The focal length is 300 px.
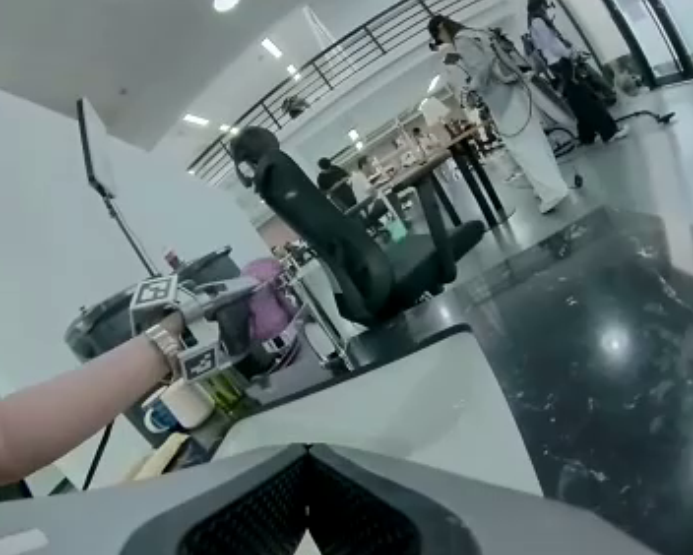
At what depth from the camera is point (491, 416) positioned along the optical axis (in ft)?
0.788

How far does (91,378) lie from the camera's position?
0.840 feet

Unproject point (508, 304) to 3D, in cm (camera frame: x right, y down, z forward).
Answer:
(20.3, 3.1, 35.4)

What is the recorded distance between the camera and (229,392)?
1.725 feet

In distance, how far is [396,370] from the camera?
39.1cm

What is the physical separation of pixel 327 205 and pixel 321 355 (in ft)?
1.771

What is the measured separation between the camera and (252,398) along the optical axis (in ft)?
1.695

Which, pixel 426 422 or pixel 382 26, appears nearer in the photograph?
pixel 426 422

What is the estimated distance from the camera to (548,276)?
1.141ft

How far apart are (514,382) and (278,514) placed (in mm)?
245

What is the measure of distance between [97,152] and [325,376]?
129.2 centimetres

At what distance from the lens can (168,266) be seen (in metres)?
2.072

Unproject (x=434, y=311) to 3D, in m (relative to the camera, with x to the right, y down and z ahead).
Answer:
(0.136, 0.052, 0.457)

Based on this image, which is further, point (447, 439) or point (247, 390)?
point (247, 390)

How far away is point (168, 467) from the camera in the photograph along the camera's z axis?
0.412 meters

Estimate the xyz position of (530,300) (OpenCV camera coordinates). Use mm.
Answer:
(220, 24, 333)

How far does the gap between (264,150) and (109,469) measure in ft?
3.749

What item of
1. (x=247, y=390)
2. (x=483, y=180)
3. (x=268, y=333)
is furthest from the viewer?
(x=483, y=180)

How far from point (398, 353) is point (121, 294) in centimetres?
127.7

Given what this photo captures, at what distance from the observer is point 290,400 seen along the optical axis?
46.1 centimetres

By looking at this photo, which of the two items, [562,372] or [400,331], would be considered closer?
[562,372]

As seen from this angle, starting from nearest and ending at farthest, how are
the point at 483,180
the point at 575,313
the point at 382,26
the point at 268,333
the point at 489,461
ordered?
the point at 489,461, the point at 575,313, the point at 268,333, the point at 483,180, the point at 382,26

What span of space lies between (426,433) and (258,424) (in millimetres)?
307
